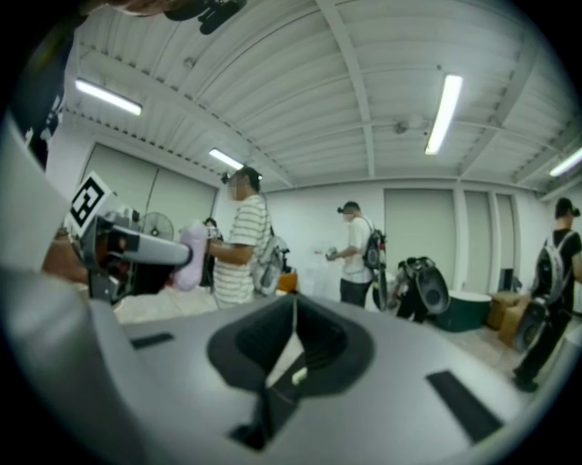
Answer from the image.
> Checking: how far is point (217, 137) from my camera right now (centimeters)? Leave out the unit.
205.1
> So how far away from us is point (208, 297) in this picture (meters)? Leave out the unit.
2.190
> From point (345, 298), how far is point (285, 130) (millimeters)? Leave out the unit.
2457
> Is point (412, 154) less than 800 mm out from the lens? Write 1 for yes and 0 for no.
0
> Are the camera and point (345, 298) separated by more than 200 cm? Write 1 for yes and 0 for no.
0
